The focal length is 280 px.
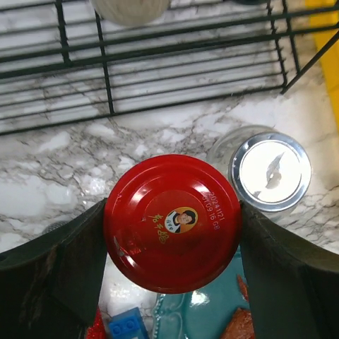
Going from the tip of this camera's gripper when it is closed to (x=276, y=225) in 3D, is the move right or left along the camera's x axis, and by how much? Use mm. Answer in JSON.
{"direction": "right", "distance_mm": 37}

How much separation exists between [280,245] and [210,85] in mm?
289

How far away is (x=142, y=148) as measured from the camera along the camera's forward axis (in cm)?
34.1

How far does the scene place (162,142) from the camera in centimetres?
34.0

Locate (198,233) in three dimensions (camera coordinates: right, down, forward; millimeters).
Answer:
(13, 29, 124)

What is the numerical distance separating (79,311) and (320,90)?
0.359 meters

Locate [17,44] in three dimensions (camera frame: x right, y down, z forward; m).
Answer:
(-0.189, -0.156, 0.357)

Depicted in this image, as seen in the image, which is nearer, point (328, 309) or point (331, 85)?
point (328, 309)

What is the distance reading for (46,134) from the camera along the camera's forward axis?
13.68 inches

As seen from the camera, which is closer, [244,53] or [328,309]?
[328,309]

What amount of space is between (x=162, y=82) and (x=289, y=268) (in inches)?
12.21

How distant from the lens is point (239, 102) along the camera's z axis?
34.0cm

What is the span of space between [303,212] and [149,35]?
0.267 metres

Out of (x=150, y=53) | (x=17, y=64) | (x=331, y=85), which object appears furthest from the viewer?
(x=17, y=64)

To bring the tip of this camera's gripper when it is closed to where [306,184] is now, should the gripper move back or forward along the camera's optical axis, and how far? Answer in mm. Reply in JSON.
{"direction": "forward", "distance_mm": 79}

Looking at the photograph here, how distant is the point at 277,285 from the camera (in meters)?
0.077

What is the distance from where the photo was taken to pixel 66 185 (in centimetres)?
34.2

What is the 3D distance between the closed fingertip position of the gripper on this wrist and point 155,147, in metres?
0.198

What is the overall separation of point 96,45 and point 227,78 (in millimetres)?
194

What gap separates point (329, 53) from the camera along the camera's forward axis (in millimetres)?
303

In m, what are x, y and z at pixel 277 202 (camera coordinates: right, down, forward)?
(0.091, 0.028, 0.227)

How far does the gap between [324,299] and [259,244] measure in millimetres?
47

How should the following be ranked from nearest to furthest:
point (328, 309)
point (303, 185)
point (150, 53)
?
1. point (328, 309)
2. point (150, 53)
3. point (303, 185)

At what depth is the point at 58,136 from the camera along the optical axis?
34.7 cm

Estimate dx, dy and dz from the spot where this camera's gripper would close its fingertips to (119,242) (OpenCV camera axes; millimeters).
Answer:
(-26, 12, -25)

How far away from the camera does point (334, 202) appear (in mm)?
324

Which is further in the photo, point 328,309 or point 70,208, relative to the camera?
point 70,208
